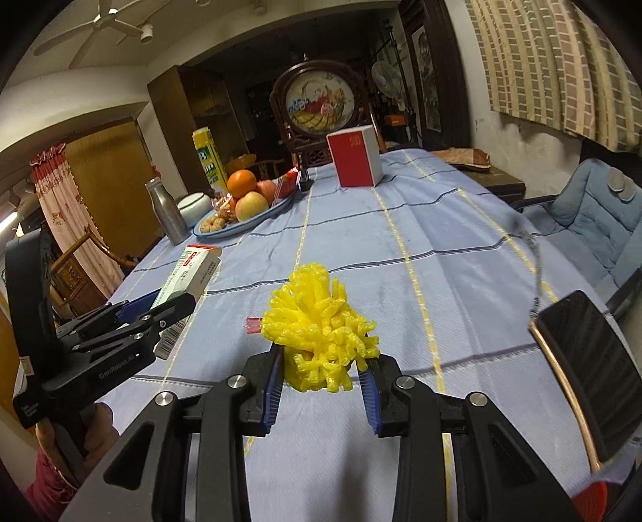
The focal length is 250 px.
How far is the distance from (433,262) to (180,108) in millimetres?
2677

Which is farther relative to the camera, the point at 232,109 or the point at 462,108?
the point at 232,109

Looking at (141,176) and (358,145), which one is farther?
(141,176)

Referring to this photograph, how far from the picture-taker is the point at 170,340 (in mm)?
166

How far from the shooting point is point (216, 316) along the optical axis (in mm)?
322

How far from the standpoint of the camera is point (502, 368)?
0.157m

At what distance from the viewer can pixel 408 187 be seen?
0.495 meters

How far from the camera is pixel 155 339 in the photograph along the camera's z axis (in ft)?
0.448

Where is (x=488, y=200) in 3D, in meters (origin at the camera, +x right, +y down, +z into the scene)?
(0.291, -0.128, 0.347)

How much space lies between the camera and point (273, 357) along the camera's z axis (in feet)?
0.299

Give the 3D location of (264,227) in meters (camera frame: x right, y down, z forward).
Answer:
(-0.125, -0.098, 0.511)

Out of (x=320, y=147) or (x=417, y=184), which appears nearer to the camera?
(x=417, y=184)

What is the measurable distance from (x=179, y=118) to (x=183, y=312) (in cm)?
263.8

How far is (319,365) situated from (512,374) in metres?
0.178

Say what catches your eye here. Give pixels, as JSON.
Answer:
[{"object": "red strip", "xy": [254, 324]}]

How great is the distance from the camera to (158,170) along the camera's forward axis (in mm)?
2099

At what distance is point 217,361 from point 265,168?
7.230ft

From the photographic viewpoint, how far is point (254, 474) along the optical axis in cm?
14.0
